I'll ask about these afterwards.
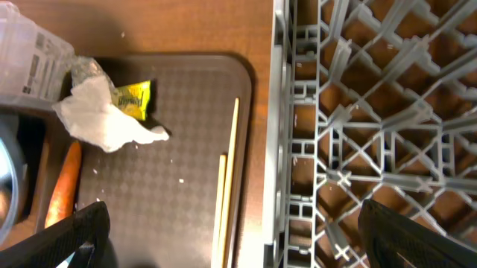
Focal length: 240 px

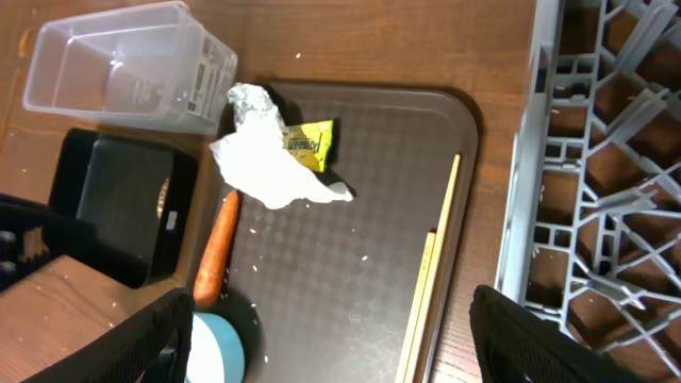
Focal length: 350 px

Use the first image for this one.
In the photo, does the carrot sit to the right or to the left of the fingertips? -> left
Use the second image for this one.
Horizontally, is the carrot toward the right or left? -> left
